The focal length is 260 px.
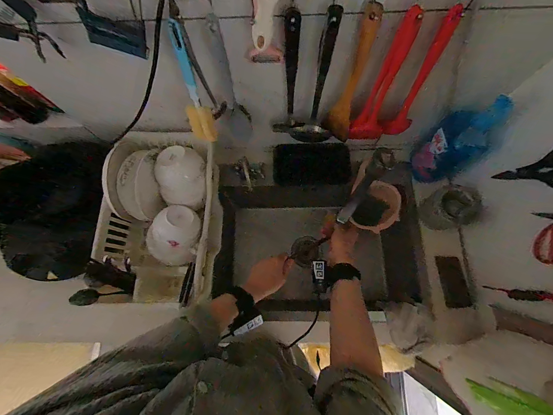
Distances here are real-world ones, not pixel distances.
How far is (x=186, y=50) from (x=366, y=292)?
2.354ft

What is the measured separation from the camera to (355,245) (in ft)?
2.530

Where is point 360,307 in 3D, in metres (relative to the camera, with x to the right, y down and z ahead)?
(0.161, 0.191, 0.487)

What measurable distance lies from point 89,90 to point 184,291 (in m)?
0.515

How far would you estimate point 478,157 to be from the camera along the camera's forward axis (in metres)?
0.605

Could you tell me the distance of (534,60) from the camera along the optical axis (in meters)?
0.482

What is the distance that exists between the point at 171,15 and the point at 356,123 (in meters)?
0.395

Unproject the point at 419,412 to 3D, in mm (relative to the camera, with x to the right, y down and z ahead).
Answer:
(716, 1025, 1274)

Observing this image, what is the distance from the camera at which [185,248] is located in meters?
0.613

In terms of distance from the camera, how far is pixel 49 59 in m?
0.440

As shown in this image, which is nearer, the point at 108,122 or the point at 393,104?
the point at 393,104

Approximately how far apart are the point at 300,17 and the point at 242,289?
474 mm

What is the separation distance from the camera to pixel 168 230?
594mm

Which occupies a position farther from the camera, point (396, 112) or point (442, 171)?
point (442, 171)

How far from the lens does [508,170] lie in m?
0.549

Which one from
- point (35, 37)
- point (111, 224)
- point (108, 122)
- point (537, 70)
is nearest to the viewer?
point (35, 37)

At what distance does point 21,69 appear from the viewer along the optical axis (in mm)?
476

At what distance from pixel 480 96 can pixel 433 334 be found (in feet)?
1.858

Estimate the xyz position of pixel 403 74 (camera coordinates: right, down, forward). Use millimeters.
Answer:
(226, -235, 452)

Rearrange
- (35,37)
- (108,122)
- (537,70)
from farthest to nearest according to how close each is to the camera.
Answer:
1. (108,122)
2. (537,70)
3. (35,37)

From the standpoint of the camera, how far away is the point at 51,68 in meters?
0.475

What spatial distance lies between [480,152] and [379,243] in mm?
334
